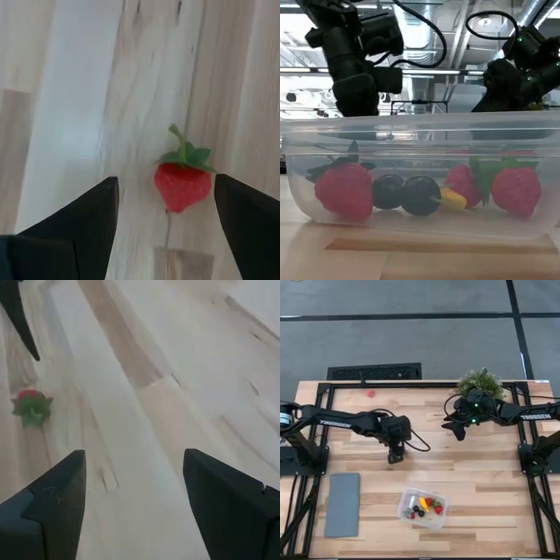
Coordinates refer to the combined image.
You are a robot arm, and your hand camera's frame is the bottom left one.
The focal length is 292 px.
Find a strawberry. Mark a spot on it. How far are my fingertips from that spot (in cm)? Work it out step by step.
Where the fingertips would meet: at (135, 459), depth ≈ 10.9 cm
Strawberry: at (32, 406), depth ≈ 28.5 cm
Forward = object depth - fingertip depth = 28.5 - 10.9 = 17.6 cm
Right of the fingertips ≈ -8.3 cm
Down from the fingertips ≈ -2.3 cm
Distance = √(forward² + right² + down²) = √(17.6² + (-8.3)² + (-2.3)²) = 19.6 cm
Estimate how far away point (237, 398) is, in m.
0.23
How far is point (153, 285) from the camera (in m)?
0.35
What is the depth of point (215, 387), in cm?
24.6
